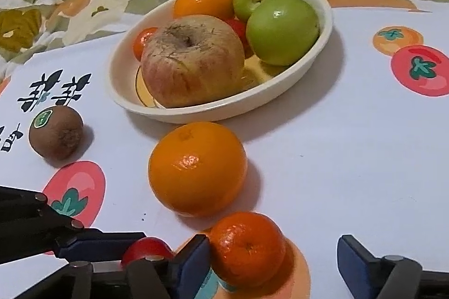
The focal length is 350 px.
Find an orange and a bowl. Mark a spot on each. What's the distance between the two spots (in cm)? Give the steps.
Orange: at (197, 167), depth: about 18.1 cm
Bowl: at (121, 81), depth: about 27.6 cm
Difference in the image plane: about 11.7 cm
Depth difference = 27.6 - 18.1 = 9.5 cm
Distance = sqrt(difference in the image plane^2 + depth difference^2) = sqrt(11.7^2 + 9.5^2) = 15.1 cm
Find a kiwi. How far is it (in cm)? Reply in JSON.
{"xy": [56, 131], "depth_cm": 24.4}
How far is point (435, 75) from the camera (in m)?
0.247
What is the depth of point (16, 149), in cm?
29.6
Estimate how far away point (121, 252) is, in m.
0.179
